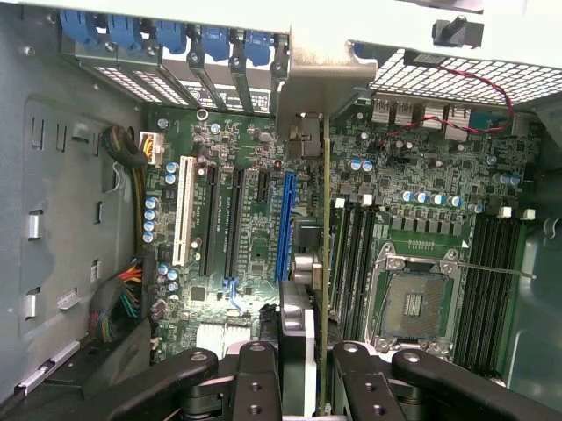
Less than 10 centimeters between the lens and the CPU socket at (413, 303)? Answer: Nope
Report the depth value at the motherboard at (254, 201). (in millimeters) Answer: Around 281 millimeters
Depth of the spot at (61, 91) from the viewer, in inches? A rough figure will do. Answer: Around 7 inches
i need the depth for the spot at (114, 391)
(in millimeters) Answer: Around 82 millimeters
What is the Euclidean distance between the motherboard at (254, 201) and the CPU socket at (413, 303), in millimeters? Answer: Around 159 millimeters
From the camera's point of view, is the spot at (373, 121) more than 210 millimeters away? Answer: Yep
